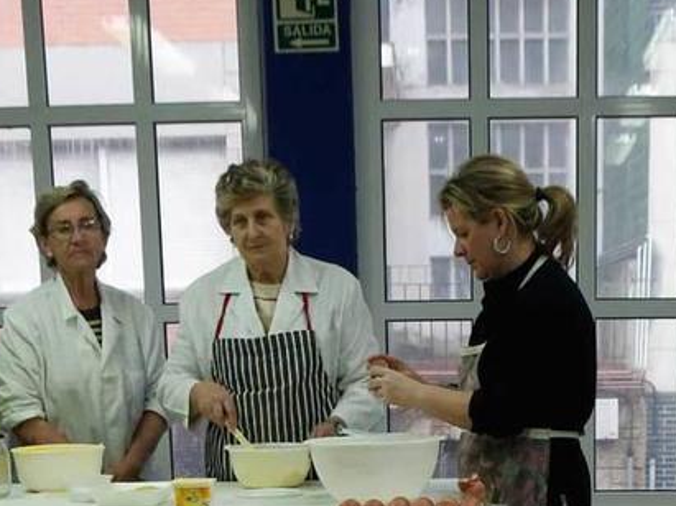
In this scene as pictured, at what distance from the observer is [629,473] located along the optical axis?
10.6 ft

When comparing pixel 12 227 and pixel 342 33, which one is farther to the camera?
pixel 12 227

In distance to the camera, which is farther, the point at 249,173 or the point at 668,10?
the point at 668,10

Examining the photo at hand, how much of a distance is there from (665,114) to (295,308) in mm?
1802

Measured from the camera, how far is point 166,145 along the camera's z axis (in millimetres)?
3435

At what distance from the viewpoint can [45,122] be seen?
3472mm

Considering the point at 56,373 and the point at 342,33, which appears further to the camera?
the point at 342,33

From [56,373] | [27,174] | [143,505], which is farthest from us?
[27,174]

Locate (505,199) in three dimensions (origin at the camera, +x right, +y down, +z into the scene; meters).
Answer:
(0.36, -0.11, 1.65)

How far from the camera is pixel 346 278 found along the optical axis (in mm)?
2214

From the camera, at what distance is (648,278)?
10.2 feet

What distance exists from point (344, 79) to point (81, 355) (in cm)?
139

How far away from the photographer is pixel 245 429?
2116mm

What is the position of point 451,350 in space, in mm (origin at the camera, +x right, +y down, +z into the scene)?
(492, 419, 3370)

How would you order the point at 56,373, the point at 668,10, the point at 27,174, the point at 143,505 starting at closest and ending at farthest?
the point at 143,505 < the point at 56,373 < the point at 668,10 < the point at 27,174

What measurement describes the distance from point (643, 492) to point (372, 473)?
2.15 meters

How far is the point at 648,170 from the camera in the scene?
309 centimetres

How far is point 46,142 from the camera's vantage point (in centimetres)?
350

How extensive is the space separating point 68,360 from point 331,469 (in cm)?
115

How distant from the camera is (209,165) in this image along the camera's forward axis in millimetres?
3443

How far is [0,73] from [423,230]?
73.5 inches

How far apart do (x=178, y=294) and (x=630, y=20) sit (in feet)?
7.19

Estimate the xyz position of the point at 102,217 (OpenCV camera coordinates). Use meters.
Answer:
(-0.66, -0.10, 2.39)
